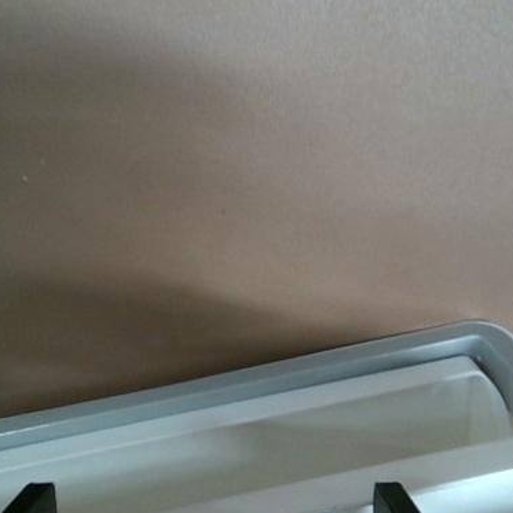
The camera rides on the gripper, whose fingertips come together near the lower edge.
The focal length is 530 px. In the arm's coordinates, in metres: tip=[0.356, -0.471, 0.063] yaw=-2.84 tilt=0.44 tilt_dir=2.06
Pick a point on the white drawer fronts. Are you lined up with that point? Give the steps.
White drawer fronts: at (220, 438)
Where the gripper would land: (218, 492)
Error right in the image ~ 0.002 m
Error up in the image ~ -0.012 m, ignoring height (the point only appears above the landing spot because of the viewpoint)
Image right, in the arm's axes = (cos(yaw), sin(yaw)) = (cos(-2.84), sin(-2.84)) = (-0.955, -0.297)
Image up, in the arm's axes = (-sin(yaw), cos(yaw)) = (0.297, -0.955)
Move = error right * image right + error up * image up = 0.002 * (-0.955, -0.297) + (-0.012) * (0.297, -0.955) = (-0.005, 0.011) m
New position = tip + move = (0.356, -0.471) + (-0.005, 0.011) = (0.351, -0.460) m
Length of the move = sqrt((-0.005)**2 + 0.011**2) = 0.012 m
Lined up (within 0.02 m)? 0.012 < 0.02, so yes
